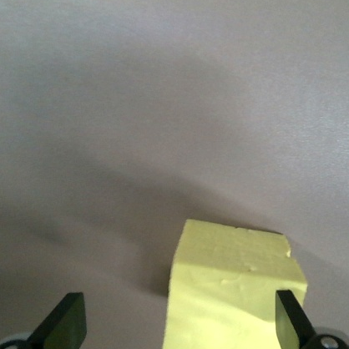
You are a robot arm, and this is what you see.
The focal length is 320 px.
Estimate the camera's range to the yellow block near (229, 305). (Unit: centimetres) approx. 14.2 cm
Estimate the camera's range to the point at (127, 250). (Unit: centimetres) approx. 21.2 cm
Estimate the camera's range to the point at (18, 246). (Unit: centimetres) approx. 22.1 cm
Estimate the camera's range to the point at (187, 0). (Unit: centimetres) approx. 17.6 cm
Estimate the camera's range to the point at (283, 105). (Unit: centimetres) approx. 17.9 cm
